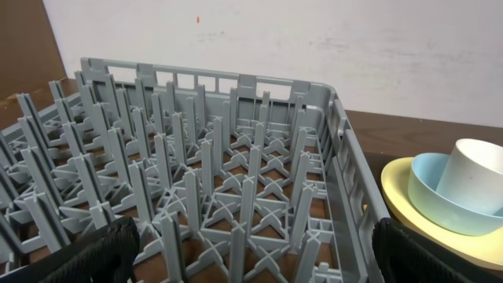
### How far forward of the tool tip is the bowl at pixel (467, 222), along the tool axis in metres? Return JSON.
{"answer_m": 0.143}

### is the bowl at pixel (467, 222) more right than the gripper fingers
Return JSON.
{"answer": true}

